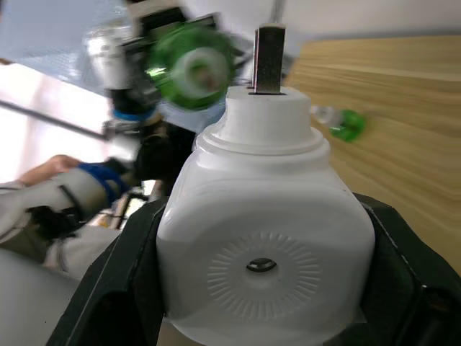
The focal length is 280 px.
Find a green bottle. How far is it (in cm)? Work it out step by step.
Pixel: (344, 122)
Edge pixels: (331, 134), (341, 110)
Span in pixels = √((341 − 331)² + (134 − 110)²) = 26 px
Physical span ≈ 3.8 cm
Depth = focal length × physical span ÷ span in pixels = 280 × 3.8 ÷ 26 = 40.9 cm
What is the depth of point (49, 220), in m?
0.29
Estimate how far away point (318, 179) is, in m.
0.07
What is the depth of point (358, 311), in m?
0.08
